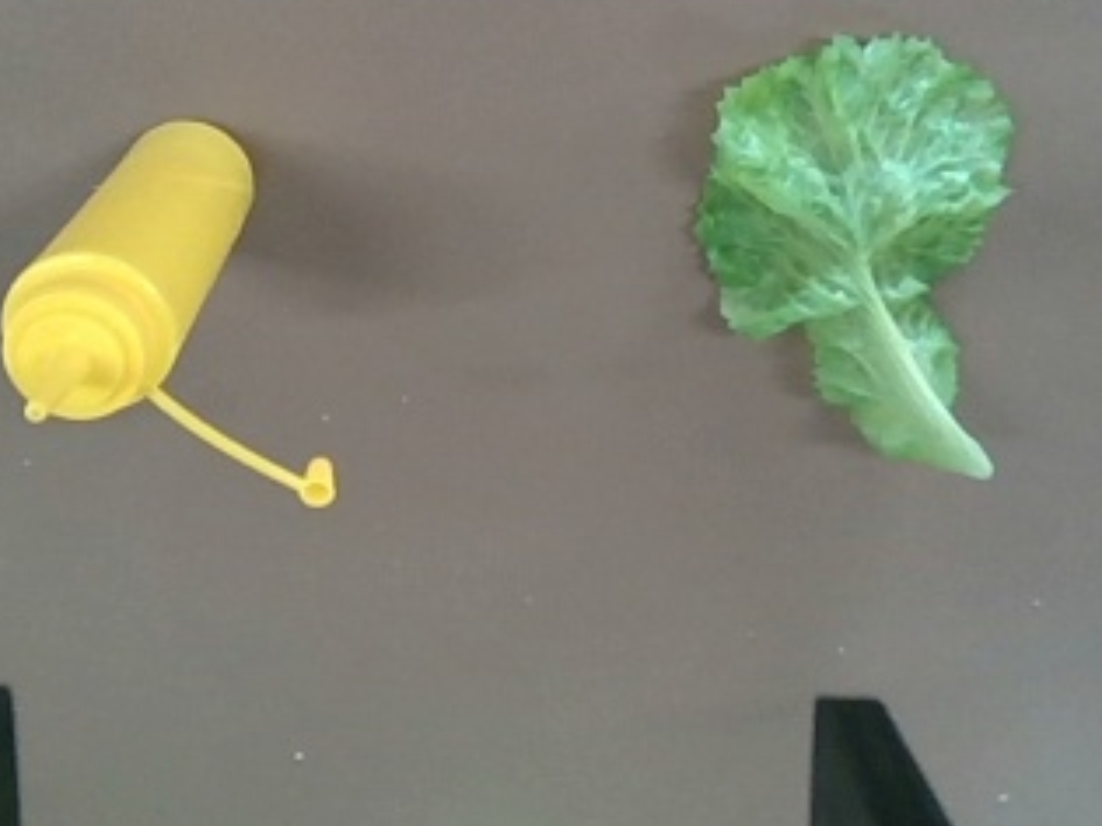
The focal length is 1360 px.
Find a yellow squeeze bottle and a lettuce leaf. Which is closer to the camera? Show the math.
Yellow squeeze bottle: pixel (99, 313), depth ≈ 35.6 cm
Lettuce leaf: pixel (851, 190), depth ≈ 48.4 cm
Compare the depths: 35.6 < 48.4
Closer to the camera: yellow squeeze bottle
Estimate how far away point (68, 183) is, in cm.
49.7
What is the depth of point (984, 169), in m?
0.484
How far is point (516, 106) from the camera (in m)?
0.490
